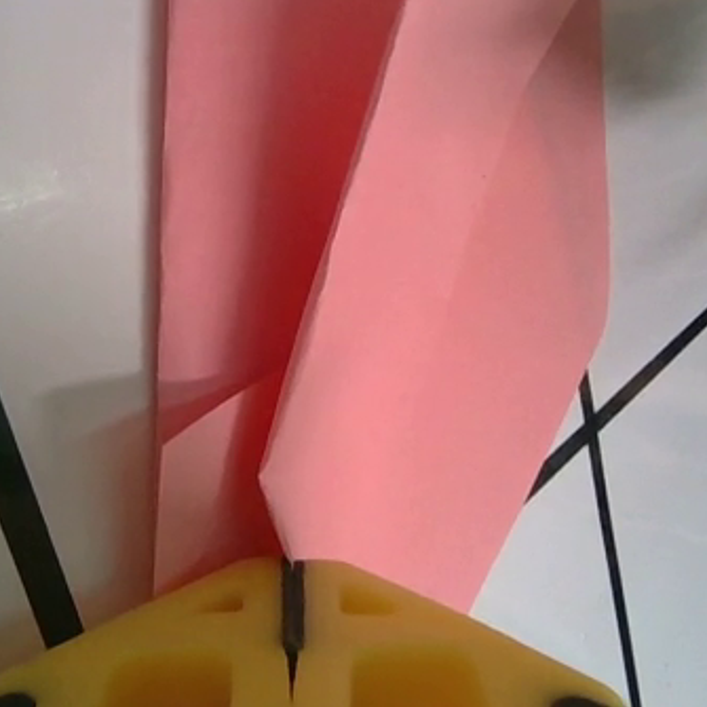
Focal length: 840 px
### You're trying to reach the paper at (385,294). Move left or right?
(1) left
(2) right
(2)

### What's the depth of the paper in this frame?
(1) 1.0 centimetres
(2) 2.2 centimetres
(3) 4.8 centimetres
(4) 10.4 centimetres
(4)

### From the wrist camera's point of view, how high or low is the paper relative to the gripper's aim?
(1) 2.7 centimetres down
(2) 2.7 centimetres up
(2)

